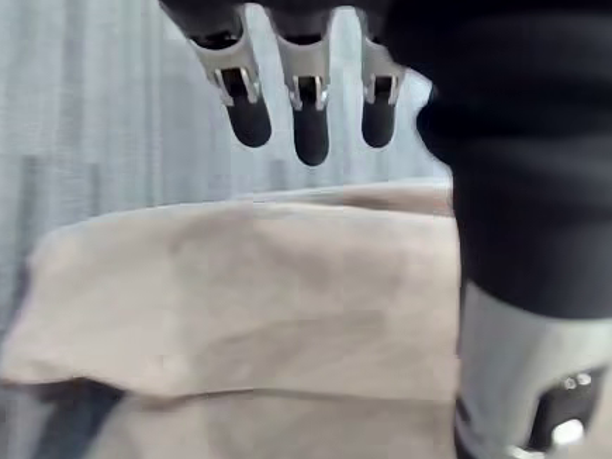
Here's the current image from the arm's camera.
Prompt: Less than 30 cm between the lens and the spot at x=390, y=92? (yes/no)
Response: yes

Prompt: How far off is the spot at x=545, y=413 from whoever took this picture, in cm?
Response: 7.2 cm

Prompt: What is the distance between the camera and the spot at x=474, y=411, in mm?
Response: 80 mm

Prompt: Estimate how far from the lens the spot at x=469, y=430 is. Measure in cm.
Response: 8.4 cm

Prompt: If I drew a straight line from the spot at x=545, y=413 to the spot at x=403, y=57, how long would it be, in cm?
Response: 6.5 cm

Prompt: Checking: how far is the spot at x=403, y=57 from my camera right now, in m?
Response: 0.063 m

